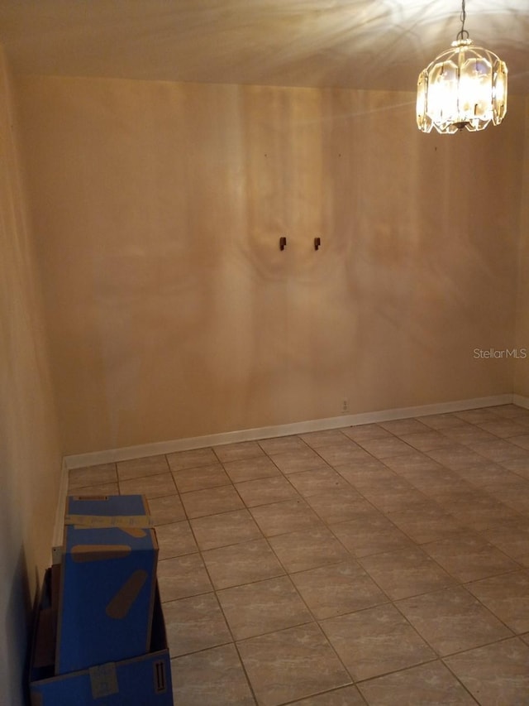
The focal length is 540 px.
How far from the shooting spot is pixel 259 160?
12.5 ft

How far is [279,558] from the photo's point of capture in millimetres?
2635

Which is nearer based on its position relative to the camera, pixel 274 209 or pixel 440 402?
pixel 274 209

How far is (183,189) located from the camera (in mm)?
3699

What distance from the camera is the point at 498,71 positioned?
1966 millimetres

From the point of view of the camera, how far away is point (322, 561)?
2.59 meters

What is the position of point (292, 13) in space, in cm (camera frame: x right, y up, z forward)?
(12, 150, 241)

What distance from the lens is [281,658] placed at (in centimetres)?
200

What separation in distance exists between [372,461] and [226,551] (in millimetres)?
1401

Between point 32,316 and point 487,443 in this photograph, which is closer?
point 32,316

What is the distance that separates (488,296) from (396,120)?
164 cm

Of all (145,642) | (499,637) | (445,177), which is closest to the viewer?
(145,642)

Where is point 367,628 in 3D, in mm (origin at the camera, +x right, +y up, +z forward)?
(403, -1079, 2135)

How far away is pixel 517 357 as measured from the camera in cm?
478

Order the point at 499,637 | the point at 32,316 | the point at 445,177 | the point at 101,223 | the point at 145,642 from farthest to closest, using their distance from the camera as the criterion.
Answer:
the point at 445,177, the point at 101,223, the point at 32,316, the point at 499,637, the point at 145,642

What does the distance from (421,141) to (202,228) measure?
6.00 ft

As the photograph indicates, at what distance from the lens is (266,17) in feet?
8.02

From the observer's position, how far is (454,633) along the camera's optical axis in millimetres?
2090

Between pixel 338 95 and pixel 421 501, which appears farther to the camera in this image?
pixel 338 95

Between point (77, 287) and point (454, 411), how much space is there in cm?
321

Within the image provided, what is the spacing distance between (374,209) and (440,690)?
3222 mm

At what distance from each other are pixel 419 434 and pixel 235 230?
2.08 m

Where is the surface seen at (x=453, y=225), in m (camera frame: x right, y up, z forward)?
(1.52, 1.02, 4.38)
